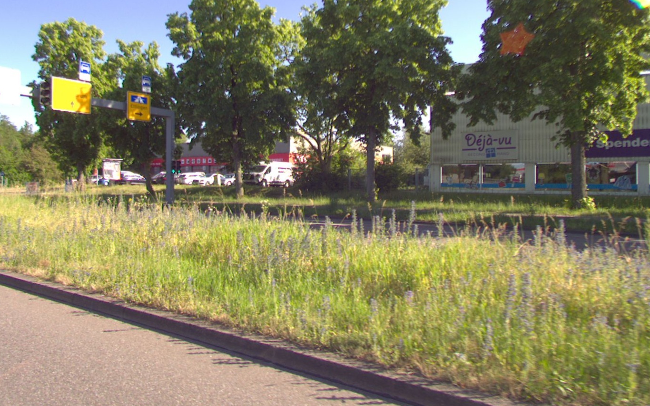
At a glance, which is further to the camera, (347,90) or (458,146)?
(458,146)

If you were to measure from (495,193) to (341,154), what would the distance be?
1522cm

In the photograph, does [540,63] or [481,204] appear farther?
[481,204]

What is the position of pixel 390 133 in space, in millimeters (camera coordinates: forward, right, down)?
(27849, 3758, -3958)

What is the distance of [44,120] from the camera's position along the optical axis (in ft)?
131

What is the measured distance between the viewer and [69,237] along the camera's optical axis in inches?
321

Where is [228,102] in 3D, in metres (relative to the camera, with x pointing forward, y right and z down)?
(29.31, -6.13, -6.18)

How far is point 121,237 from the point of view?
7.68m

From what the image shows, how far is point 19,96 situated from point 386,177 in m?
22.5

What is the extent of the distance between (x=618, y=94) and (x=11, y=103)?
93.1ft

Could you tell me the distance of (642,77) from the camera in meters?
21.0

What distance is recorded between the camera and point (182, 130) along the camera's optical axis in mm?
38154

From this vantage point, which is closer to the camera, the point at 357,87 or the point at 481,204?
the point at 357,87

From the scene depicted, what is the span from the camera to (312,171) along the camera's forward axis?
1472 inches

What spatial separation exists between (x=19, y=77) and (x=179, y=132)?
54.7 feet

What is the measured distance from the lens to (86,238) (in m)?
7.82

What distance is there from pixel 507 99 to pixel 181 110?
21.2 m

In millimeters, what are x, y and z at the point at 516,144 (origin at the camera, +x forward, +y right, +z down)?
(30817, 11965, -3604)

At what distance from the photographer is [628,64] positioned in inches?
838

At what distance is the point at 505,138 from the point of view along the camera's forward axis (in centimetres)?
3117

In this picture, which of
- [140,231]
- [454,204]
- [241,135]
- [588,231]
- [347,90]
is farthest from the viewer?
[241,135]

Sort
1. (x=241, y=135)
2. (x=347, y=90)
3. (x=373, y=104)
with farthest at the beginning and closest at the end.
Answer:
(x=241, y=135) > (x=373, y=104) > (x=347, y=90)

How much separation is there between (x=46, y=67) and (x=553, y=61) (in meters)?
40.4
